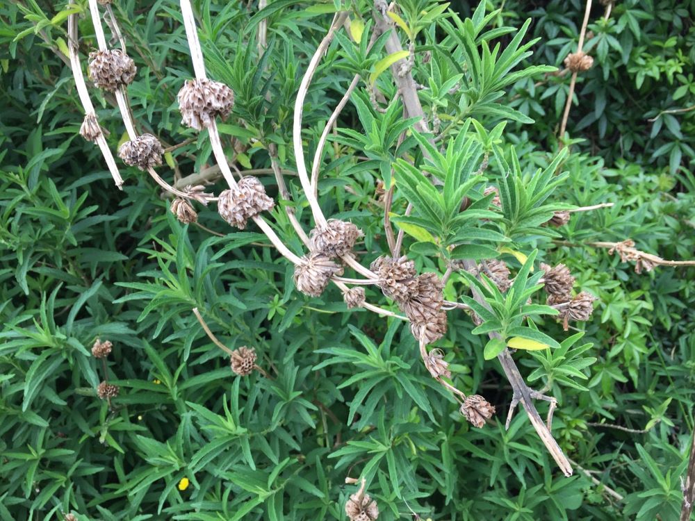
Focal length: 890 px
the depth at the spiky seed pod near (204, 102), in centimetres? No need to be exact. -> 62 centimetres, roughly.
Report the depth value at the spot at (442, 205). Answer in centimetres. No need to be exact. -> It's roughly 63 centimetres from the lens.
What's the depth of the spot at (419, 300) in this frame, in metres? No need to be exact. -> Estimated at 0.61 metres.
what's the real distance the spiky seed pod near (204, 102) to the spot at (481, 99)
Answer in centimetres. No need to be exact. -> approx 27 centimetres
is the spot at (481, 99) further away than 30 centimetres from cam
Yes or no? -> Yes.
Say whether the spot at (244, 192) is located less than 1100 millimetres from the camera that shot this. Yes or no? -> Yes.
